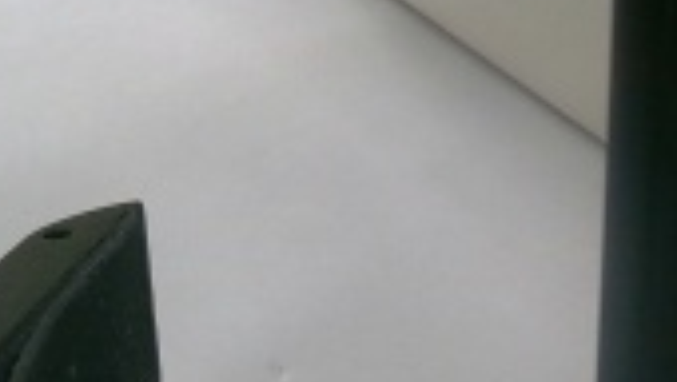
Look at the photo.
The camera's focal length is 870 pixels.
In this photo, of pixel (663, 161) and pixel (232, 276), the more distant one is pixel (232, 276).
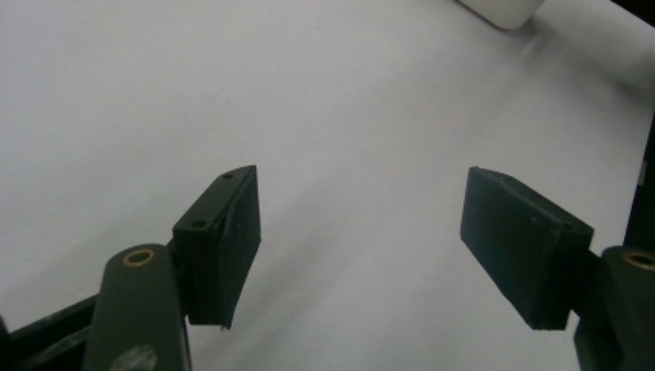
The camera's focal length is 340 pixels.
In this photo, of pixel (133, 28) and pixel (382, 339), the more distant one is pixel (133, 28).
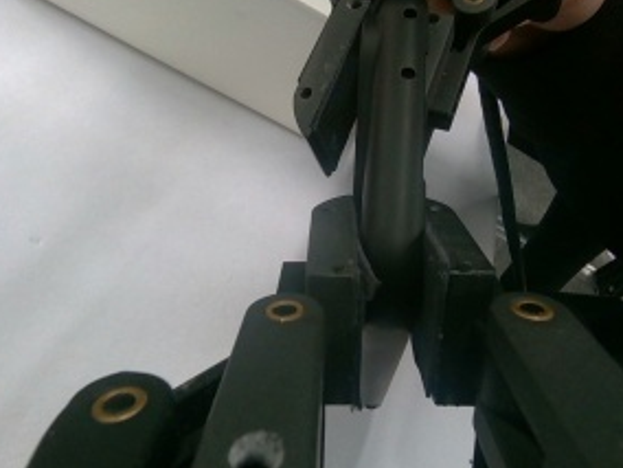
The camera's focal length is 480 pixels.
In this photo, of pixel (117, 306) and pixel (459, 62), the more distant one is pixel (117, 306).
